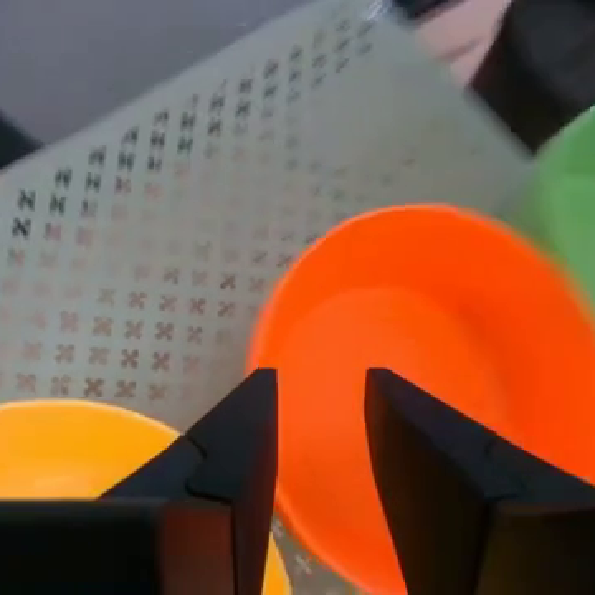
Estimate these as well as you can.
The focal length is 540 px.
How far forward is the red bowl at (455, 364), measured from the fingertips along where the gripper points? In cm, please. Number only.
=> 7.9
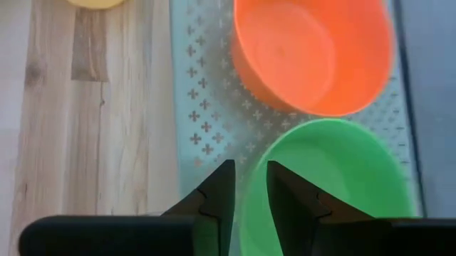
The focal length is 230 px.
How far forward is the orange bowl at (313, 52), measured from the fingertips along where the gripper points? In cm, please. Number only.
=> 10.7
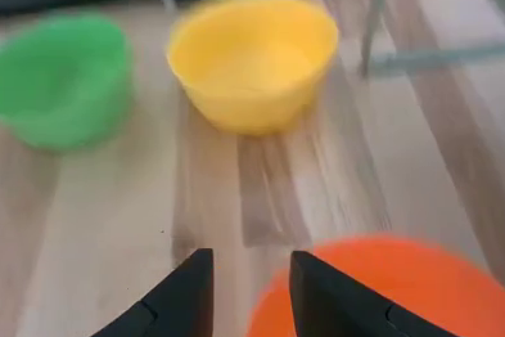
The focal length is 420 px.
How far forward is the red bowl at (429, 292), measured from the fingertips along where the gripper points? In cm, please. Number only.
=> 7.3
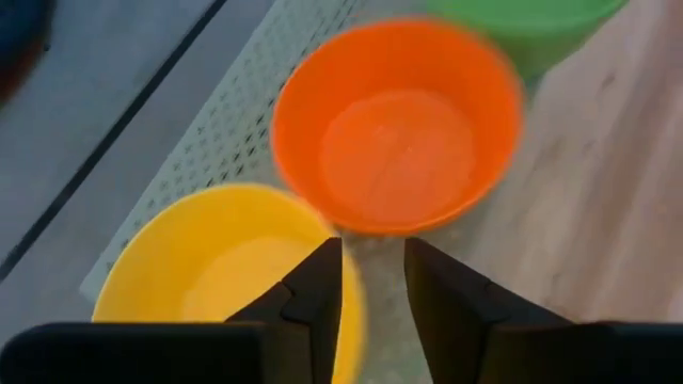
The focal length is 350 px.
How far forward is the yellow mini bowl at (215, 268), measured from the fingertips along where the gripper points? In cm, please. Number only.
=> 6.9
